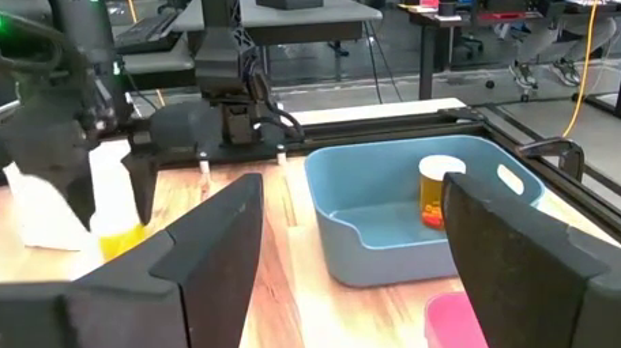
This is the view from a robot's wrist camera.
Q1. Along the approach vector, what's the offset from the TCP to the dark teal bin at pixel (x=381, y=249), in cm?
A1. About 20.3cm along the axis.

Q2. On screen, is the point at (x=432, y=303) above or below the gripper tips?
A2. In the shot, the point at (x=432, y=303) is below the gripper tips.

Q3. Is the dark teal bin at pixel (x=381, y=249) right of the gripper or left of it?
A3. Right, that's it.

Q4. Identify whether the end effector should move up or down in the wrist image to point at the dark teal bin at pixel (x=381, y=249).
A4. Needs to go down.

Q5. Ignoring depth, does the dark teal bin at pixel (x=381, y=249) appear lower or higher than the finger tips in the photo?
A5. The dark teal bin at pixel (x=381, y=249) is lower in the photo.

